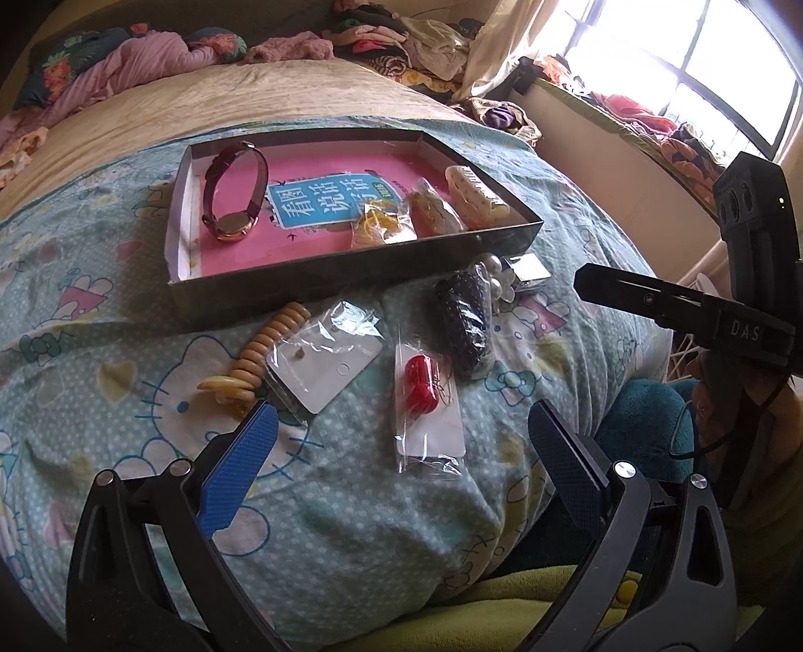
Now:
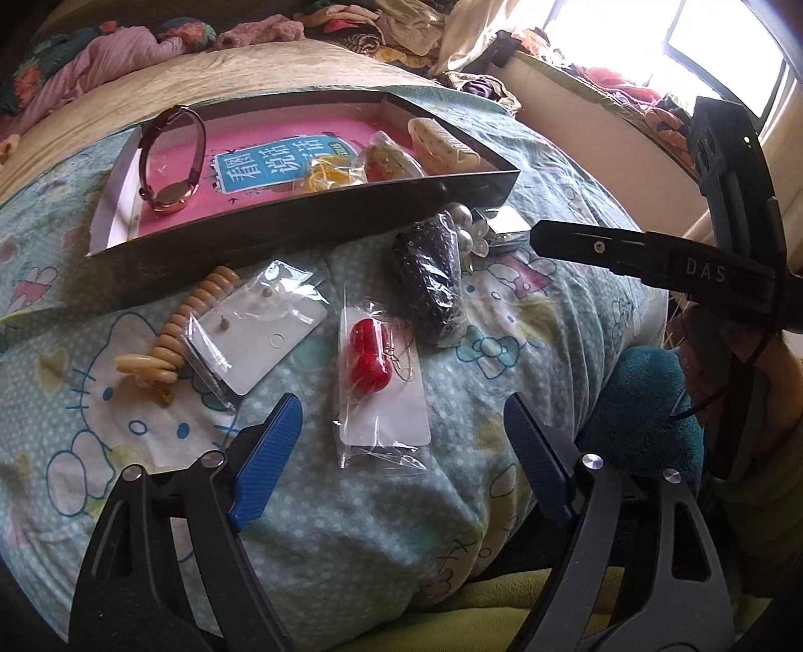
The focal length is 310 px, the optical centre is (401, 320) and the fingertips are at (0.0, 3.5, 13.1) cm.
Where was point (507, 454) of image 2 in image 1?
[522, 467]
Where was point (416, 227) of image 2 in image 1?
[456, 276]
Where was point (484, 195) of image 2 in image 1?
[510, 243]
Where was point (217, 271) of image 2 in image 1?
[290, 306]
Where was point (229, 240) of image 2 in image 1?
[298, 280]
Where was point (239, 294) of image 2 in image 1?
[313, 329]
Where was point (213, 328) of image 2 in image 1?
[290, 357]
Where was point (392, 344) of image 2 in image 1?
[438, 376]
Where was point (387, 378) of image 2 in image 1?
[435, 403]
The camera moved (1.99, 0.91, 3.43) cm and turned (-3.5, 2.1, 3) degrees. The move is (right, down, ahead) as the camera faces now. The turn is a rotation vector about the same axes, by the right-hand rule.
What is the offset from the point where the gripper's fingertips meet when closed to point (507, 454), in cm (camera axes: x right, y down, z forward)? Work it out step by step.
Same point in image 1: (522, 467)
Lens distortion: too large to triangulate
Depth ≈ 13.9 cm
Right of the camera ≈ 5.3 cm
Down from the camera ≈ 6.7 cm
Offset = (right, down, depth) - fingertips = (5.3, 6.7, 13.9) - (0.0, 3.5, 13.1) = (5.3, 3.2, 0.8) cm
Would closing now pinch that exact spot? no
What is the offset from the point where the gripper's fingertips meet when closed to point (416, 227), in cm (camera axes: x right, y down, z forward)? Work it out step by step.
Same point in image 1: (456, 276)
Lens distortion: small
With the camera's turn undone = (456, 276) rotated by (3.5, -2.1, -3) degrees = (442, 254)
Disparity in y = 254 - 227 = 27 px
Pixels from centre = 254 - 320 = -66 px
Depth = (focal length × move down - pixels from centre × move ahead) / disparity = (310 × 0.91 - (-66) × 3.43) / 27 = (282.1 - (-226.38)) / 27 = 508.48 / 27 = 18.8 cm
Right of the camera ≈ 1.0 cm
Down from the camera ≈ -5.8 cm
Offset = (right, down, depth) - fingertips = (1.0, -5.8, 18.8) - (0.0, 3.5, 13.1) = (1.0, -9.3, 5.7) cm
Would closing now pinch that exact spot? no
